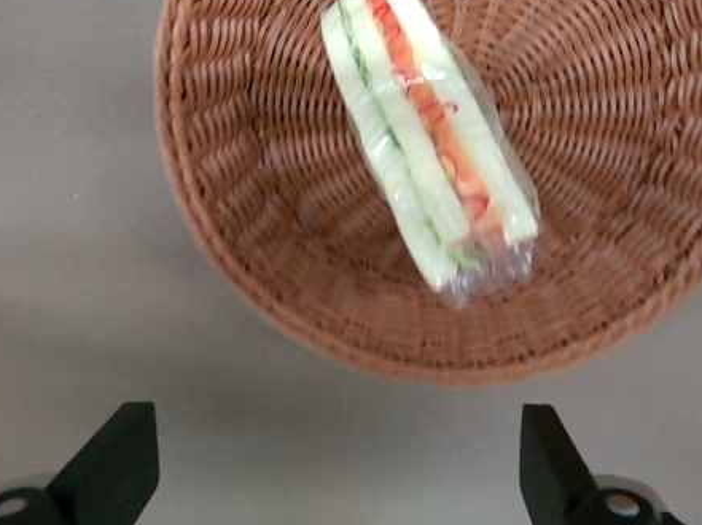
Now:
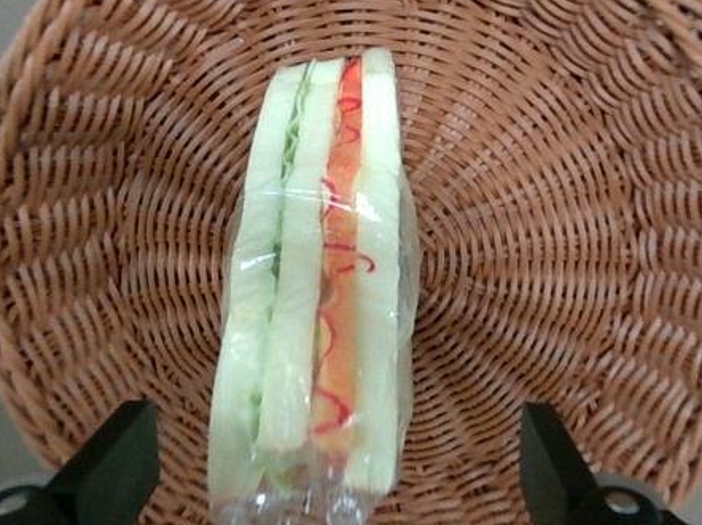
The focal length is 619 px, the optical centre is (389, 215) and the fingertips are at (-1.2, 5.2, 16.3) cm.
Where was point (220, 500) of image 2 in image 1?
[437, 285]
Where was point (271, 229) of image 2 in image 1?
[379, 121]
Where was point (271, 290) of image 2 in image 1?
[400, 156]
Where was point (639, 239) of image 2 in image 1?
[670, 50]
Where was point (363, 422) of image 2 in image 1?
[499, 199]
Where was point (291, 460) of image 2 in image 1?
[468, 245]
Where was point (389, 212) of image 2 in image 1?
[448, 66]
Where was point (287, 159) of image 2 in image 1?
[363, 72]
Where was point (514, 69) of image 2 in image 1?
out of view
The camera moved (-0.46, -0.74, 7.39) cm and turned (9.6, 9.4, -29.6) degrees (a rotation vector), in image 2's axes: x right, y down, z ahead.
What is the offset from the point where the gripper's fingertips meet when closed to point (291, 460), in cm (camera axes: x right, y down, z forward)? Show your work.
Same point in image 1: (468, 245)
Lens distortion: small
Corrected for the turn = (468, 245) rotated by (-9.6, -9.4, 29.6) degrees = (319, 356)
Parallax in y = 356 - 460 = -104 px
Pixels from centre = 356 - 215 = 141 px
Depth = (focal length · move down - pixels from centre · move ahead) / parallax = (619 · (-0.74) - 141 · 7.39) / (-104) = (-458.06 - 1041.99) / (-104) = -1500.05 / (-104) = 14.4 cm
Right of the camera = (x - centre x) · depth / focal length = (291 - 389) · 14.4 / 619 = -2.3 cm
Down from the camera = (y - centre y) · depth / focal length = (460 - 215) · 14.4 / 619 = 5.7 cm
Offset = (right, down, depth) - fingertips = (-2.3, 5.7, 14.4) - (-1.2, 5.2, 16.3) = (-1.1, 0.5, -1.9) cm
Is that point where the fingertips would close? yes
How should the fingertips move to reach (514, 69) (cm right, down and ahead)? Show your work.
Same point in image 1: out of view, so can't triangulate
Estimated depth ≈ 24.6 cm
Right of the camera = (x - centre x) · depth / focal length = (514 - 389) · 24.6 / 619 = 5.0 cm
Down from the camera = (y - centre y) · depth / focal length = (69 - 215) · 24.6 / 619 = -5.8 cm
Offset = (right, down, depth) - fingertips = (5.0, -5.8, 24.6) - (-1.2, 5.2, 16.3) = (6.2, -11.0, 8.3) cm
Is that point where the fingertips would close? no
